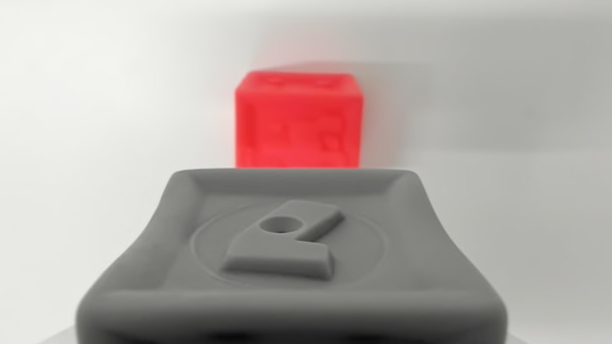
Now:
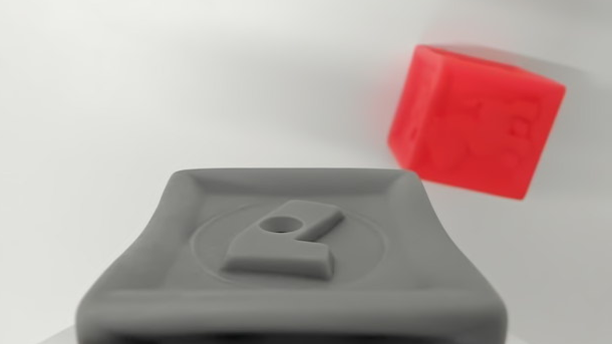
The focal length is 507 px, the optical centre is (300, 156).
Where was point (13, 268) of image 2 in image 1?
out of view
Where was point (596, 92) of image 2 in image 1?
[438, 84]
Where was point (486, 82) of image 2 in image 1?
[286, 105]
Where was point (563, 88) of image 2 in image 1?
[361, 98]
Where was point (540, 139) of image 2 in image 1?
[354, 150]
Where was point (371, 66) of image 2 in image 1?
[212, 100]
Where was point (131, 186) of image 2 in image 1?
[15, 253]
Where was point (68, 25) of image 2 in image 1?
out of view
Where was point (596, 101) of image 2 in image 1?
[440, 93]
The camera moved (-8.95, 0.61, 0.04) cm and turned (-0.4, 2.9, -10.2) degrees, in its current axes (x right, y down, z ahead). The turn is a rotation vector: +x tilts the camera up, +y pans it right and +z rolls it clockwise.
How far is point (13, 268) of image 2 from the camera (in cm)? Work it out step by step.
Same point in image 1: out of view, so can't triangulate
Depth ≈ 29.6 cm
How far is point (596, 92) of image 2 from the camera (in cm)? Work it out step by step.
Same point in image 1: (438, 84)
Lens distortion: small
Corrected for the turn = (438, 84) rotated by (0.4, -2.9, 10.2) degrees = (422, 104)
Disparity in x = 422 − 596 = -174 px
Pixels from centre = 422 − 300 = 122 px
Depth = (focal length × move right − pixels from centre × move ahead) / disparity = (507 × (-8.95) − 122 × 0.04) / (-174) = (-4537.65 − 4.88) / (-174) = -4542.53 / (-174) = 26.1 cm
